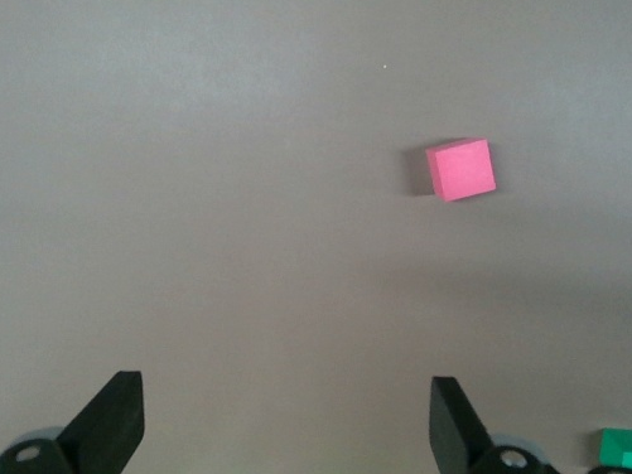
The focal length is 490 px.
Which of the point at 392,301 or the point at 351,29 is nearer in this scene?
the point at 351,29

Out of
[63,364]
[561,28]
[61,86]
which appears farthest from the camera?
[63,364]

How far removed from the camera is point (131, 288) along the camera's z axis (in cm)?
67.5

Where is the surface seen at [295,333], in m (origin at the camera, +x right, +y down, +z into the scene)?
(-0.028, 0.132, 0.676)

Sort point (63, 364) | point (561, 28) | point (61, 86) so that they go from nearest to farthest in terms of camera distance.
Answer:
point (561, 28) → point (61, 86) → point (63, 364)

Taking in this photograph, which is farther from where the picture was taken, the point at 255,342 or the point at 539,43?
the point at 255,342

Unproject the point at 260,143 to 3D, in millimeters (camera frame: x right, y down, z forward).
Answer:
(-71, -120, 619)

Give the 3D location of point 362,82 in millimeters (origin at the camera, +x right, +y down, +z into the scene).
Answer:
(57, -190, 594)

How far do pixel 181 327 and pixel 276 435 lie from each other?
0.689 ft

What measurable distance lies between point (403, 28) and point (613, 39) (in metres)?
0.249

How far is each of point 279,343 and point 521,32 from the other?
503 millimetres

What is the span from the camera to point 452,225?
2.063 feet

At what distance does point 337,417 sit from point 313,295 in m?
0.186

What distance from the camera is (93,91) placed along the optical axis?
0.616 m

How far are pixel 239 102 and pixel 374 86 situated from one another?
0.169 meters

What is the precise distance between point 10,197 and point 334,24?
486mm

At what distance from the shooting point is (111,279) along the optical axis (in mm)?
674

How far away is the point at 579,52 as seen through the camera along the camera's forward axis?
570 millimetres

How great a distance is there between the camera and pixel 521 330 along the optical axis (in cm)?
65.6

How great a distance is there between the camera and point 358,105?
60.1 cm

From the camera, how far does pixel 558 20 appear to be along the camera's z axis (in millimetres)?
564

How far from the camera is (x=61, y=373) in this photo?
712mm

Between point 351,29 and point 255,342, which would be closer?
point 351,29
